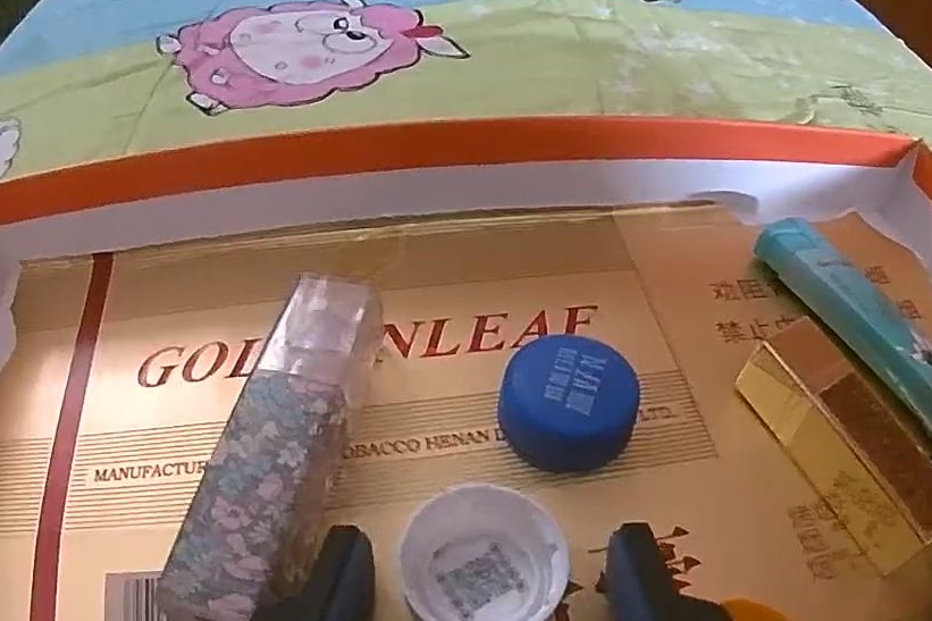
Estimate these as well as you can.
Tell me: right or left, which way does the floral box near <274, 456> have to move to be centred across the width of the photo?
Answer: right
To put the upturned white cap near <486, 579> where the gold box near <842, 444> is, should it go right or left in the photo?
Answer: right
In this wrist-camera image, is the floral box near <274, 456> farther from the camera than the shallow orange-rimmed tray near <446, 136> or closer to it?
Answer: closer
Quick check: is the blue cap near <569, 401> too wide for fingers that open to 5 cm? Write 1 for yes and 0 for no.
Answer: 0
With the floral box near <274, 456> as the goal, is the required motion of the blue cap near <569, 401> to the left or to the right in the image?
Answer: left
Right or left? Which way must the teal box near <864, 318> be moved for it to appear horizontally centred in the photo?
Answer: left
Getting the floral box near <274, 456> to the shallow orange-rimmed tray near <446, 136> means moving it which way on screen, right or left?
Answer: right
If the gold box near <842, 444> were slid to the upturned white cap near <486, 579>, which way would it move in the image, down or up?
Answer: down
